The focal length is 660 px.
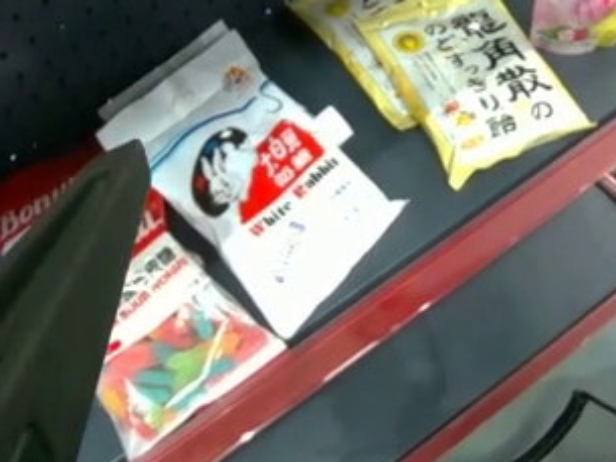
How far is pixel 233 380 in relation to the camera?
1.596 feet

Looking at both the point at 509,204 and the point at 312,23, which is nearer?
the point at 509,204

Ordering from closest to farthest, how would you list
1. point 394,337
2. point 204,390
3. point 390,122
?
point 204,390 → point 390,122 → point 394,337

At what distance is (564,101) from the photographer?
54.2 cm

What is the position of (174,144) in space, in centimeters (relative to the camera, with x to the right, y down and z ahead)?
(-10.4, -6.8, 53.0)

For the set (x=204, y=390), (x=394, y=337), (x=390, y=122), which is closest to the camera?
(x=204, y=390)

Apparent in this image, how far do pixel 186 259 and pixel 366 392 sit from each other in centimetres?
46.0

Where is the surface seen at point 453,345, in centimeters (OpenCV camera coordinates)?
(19.6, 15.5, 89.2)

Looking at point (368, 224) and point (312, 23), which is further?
point (312, 23)

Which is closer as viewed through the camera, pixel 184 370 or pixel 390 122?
pixel 184 370

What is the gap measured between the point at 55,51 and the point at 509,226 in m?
0.402

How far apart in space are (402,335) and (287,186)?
45.2 centimetres

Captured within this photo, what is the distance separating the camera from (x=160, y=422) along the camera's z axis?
0.478m

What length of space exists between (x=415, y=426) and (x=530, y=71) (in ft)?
1.622

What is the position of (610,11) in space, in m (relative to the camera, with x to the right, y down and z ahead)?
(0.260, -0.189, 0.545)

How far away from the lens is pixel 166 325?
1.607 ft

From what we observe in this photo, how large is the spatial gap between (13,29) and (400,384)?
61.3cm

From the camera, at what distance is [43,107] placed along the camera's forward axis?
58.2cm

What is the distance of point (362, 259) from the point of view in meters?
0.513

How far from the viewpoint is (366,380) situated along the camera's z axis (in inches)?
34.87

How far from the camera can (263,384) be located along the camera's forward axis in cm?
49.4

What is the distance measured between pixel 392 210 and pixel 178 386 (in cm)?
20.5

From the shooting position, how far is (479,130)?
0.527 m
